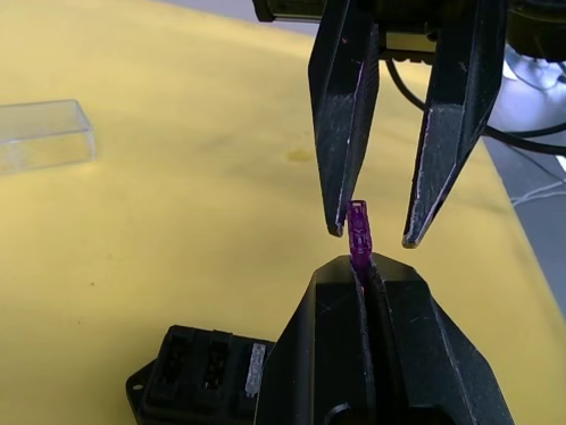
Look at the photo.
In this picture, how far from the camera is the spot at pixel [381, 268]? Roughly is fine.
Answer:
8 centimetres
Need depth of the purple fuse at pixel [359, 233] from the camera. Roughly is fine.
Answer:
9 centimetres
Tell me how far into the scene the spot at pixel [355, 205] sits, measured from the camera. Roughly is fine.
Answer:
9 centimetres
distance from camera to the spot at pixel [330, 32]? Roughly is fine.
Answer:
11 centimetres
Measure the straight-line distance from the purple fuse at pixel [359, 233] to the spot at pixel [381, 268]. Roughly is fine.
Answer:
1 centimetre
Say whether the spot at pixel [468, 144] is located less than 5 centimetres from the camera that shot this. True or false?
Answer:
false
